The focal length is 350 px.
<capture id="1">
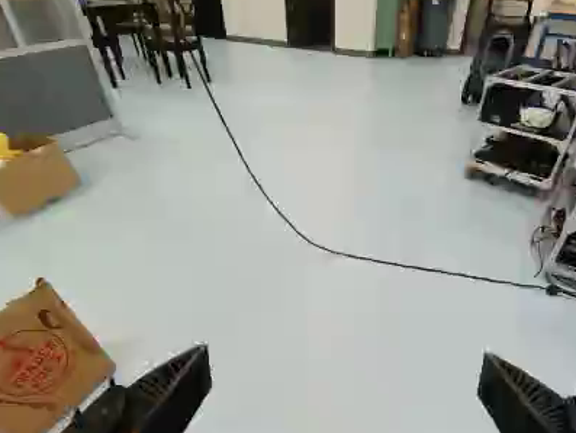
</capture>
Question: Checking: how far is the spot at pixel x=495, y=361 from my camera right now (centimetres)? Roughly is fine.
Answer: 15 centimeters

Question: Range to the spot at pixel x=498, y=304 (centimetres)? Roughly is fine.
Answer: 125 centimeters

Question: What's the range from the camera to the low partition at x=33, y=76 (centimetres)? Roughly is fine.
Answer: 278 centimeters

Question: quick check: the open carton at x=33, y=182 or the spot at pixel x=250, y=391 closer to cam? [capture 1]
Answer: the spot at pixel x=250, y=391

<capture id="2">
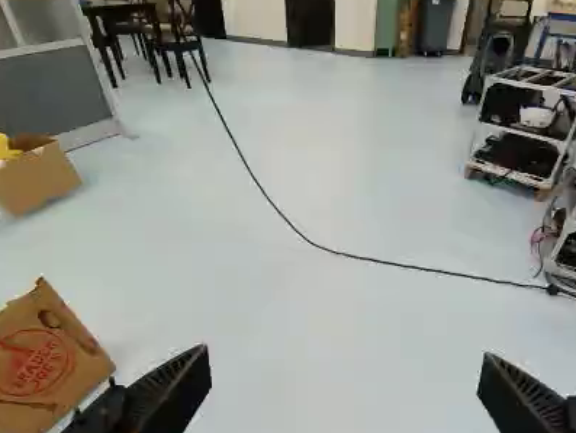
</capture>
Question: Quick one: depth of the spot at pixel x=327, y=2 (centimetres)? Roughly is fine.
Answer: 694 centimeters

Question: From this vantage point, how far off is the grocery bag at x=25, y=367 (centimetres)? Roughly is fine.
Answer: 104 centimeters

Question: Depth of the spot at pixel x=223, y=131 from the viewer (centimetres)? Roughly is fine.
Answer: 334 centimeters

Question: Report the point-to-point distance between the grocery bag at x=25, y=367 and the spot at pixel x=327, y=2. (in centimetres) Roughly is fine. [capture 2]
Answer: 740 centimeters

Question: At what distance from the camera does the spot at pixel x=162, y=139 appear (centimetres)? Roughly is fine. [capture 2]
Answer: 330 centimeters

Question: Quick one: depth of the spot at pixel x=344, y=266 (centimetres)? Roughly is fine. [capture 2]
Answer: 158 centimeters

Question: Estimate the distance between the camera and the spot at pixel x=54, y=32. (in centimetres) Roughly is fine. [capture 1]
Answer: 281 centimeters

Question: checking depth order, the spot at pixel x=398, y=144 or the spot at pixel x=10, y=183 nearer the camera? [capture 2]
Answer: the spot at pixel x=10, y=183

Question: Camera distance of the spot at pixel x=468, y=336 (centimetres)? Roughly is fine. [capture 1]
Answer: 113 centimeters

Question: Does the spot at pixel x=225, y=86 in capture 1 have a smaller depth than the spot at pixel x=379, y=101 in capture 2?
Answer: no

